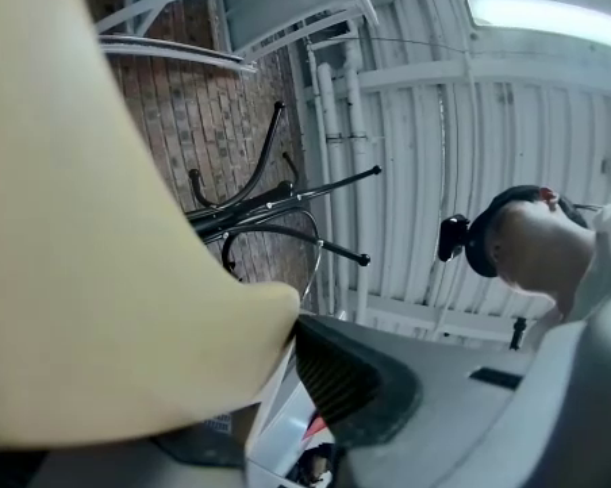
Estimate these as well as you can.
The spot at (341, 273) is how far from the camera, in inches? 66.9 inches.
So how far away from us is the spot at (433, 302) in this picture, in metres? 1.831 metres.
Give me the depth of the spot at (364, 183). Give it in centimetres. 130.2 centimetres.
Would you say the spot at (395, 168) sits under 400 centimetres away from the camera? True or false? True.
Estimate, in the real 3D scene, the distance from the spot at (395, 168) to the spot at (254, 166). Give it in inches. 44.4 inches.
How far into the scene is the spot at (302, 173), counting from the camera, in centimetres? 143.4 centimetres.
